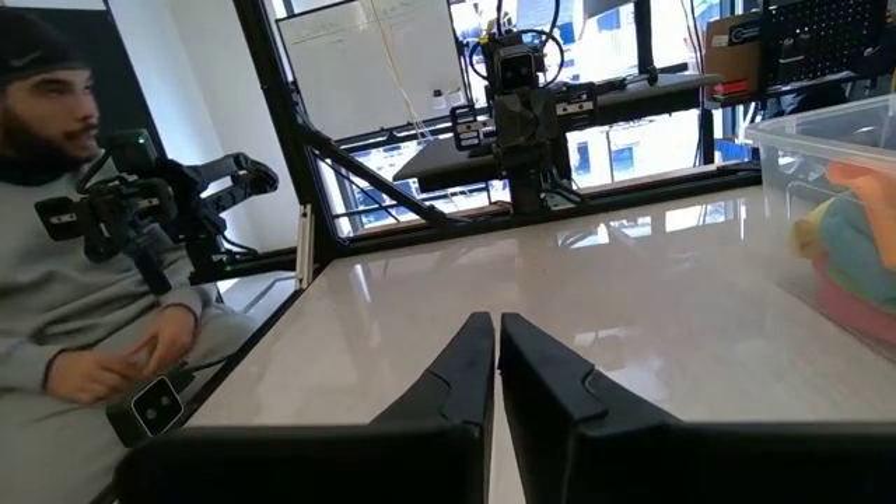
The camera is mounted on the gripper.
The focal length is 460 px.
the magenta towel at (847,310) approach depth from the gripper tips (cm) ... 21
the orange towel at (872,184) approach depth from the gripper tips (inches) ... 8
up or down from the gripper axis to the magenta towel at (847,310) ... down
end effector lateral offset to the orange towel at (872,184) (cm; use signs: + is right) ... 26
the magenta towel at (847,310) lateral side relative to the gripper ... right
